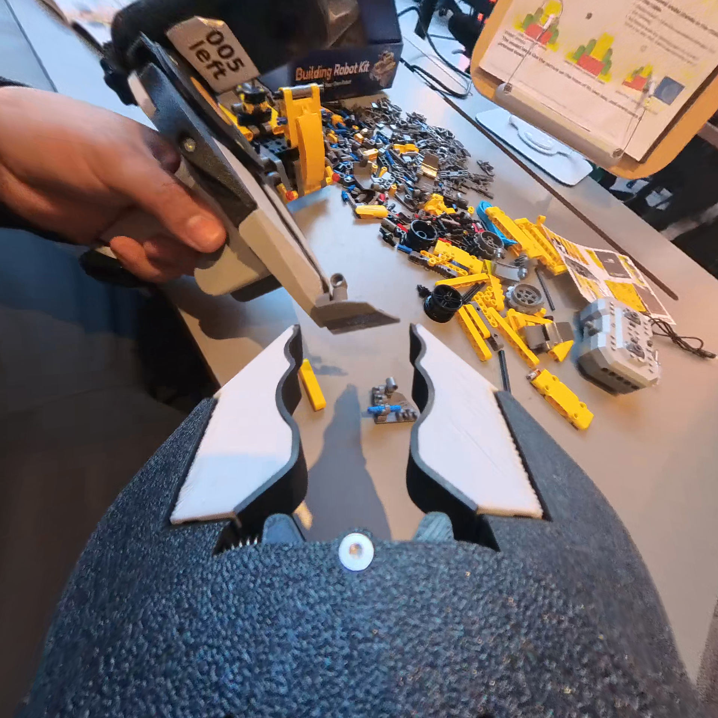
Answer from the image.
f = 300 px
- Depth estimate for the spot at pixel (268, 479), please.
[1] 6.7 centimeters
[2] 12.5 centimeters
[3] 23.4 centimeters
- [1] 6.7 centimeters
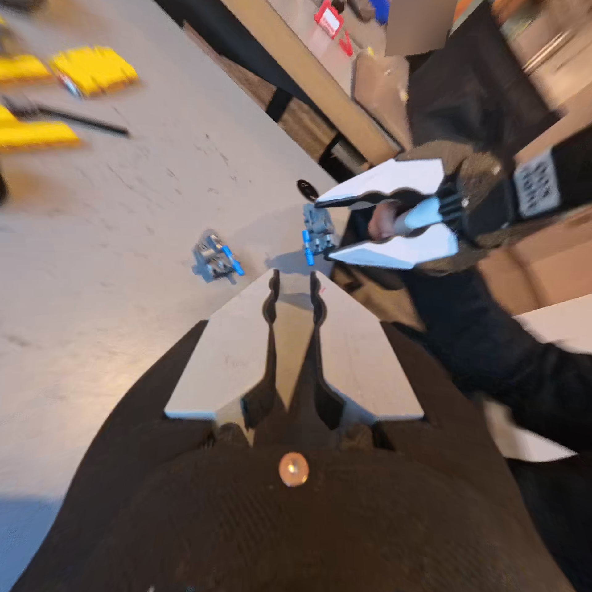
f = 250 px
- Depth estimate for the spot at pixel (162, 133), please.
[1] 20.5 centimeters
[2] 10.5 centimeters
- [1] 20.5 centimeters
